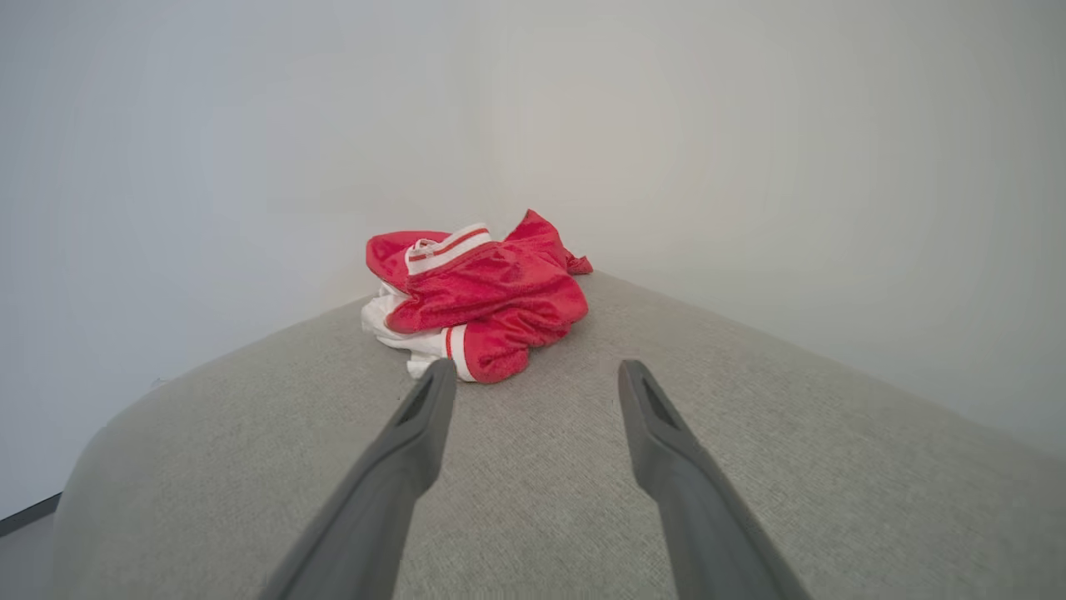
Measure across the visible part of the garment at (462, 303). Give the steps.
Real span ≈ 18.2 cm
Edges: (362, 320), (577, 285)
Span in the image = √((577 − 362)² + (320 − 285)²) = 218 px
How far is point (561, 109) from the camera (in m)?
0.635
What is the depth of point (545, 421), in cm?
25.9
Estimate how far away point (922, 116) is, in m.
0.325
